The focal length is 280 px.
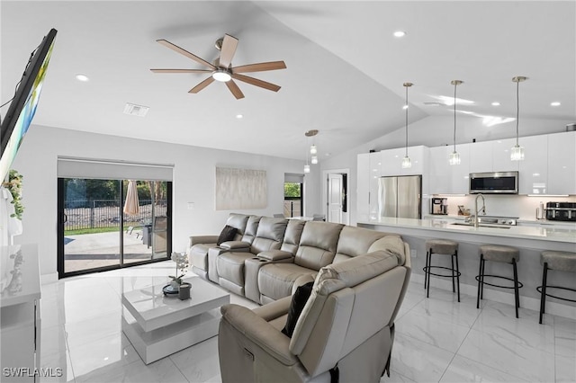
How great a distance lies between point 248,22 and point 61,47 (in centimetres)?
181

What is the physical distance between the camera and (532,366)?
7.02 ft

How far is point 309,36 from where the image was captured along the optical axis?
295cm

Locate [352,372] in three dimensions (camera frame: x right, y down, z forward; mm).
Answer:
(370, 1044, 1592)

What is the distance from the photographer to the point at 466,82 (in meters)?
3.48

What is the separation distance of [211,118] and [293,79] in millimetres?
1610

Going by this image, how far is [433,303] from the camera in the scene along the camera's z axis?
3.35 metres

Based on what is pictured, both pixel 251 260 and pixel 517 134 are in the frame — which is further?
pixel 517 134

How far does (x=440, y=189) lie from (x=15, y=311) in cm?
626

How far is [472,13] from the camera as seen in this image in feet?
6.66

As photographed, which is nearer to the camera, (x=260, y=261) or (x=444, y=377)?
(x=444, y=377)

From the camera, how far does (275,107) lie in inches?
181

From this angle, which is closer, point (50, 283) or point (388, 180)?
point (50, 283)

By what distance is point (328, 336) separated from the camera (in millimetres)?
1317

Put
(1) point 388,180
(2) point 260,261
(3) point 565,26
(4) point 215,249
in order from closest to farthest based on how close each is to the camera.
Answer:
(3) point 565,26, (2) point 260,261, (4) point 215,249, (1) point 388,180

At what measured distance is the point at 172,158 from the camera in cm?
542

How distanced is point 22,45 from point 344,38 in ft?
9.79

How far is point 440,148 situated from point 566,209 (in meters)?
2.17

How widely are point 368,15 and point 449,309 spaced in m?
3.18

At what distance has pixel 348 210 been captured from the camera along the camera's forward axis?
7773 mm

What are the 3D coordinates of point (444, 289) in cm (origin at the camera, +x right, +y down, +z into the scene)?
(213, 135, 378)

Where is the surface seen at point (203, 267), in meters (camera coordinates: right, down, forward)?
(-1.30, 1.17, 4.27)

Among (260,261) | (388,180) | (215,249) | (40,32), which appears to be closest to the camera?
(40,32)
